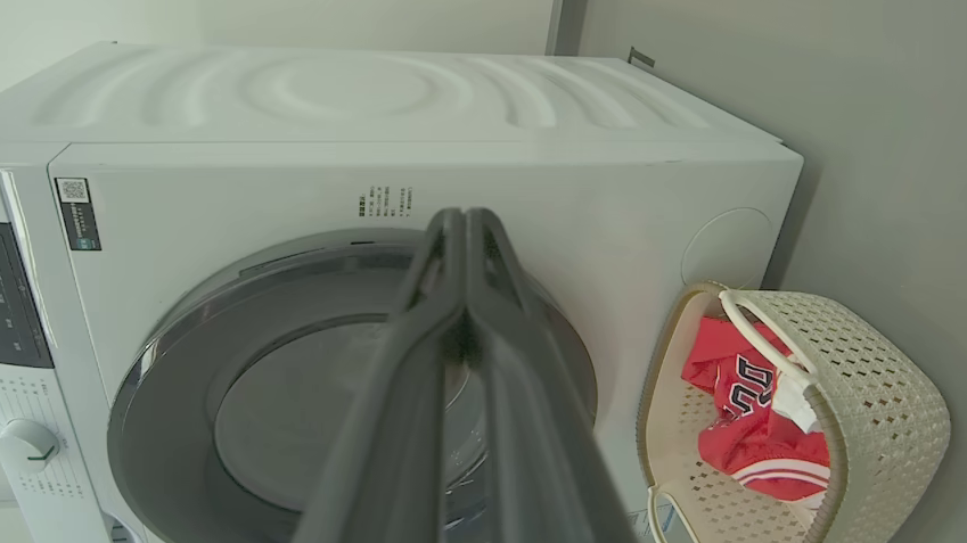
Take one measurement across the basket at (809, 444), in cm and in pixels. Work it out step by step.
True size ≈ 28.2 cm
Edge pixels: (639, 426), (940, 459)
Apparent size = √((940 − 639)² + (459 − 426)²) = 303 px
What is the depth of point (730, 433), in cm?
53.5
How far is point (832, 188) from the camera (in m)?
0.55
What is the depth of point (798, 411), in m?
0.43
